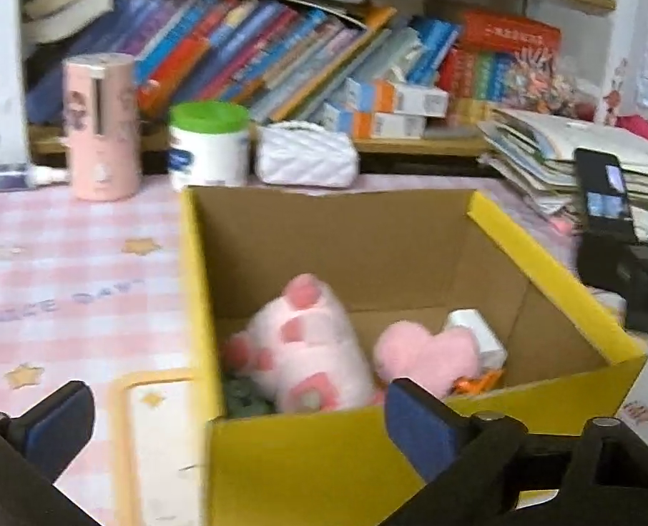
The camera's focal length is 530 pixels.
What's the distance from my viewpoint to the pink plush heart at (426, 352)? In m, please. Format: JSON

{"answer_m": 0.360}

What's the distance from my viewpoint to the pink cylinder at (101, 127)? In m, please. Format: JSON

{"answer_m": 0.540}

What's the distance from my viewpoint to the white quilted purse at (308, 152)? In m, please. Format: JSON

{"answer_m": 0.661}

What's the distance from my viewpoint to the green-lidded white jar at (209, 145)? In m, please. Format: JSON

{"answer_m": 0.585}

